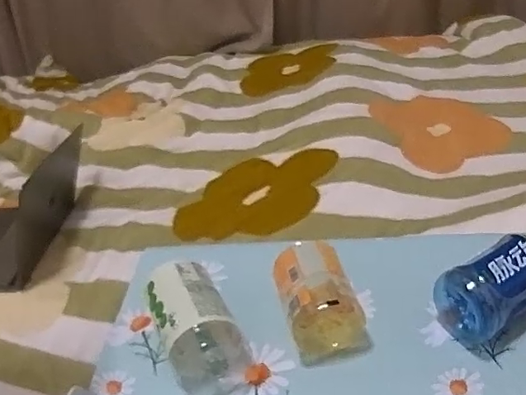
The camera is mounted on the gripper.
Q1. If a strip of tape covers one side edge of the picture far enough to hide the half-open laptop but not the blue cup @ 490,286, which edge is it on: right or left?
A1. left

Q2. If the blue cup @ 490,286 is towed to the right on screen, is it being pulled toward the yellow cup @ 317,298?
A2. no

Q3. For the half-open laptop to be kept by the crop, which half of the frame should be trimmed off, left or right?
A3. right

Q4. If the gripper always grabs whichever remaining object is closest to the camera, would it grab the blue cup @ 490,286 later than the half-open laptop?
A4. no

